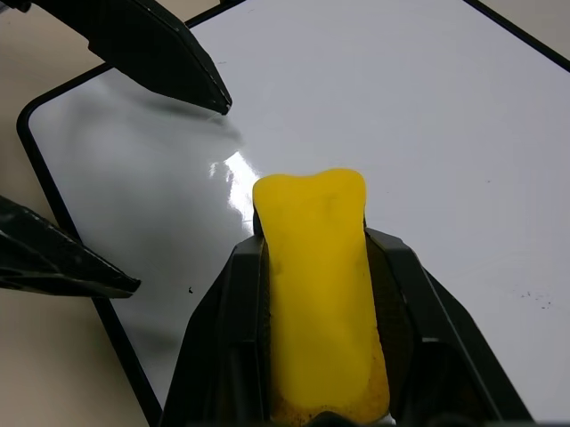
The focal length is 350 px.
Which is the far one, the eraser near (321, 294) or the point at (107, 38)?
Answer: point at (107, 38)
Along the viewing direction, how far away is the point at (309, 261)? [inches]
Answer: 3.5
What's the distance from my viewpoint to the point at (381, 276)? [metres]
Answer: 0.080
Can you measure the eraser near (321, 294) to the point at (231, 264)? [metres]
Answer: 0.024
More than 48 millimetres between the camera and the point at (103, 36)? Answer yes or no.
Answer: yes
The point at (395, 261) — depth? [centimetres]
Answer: 7.6
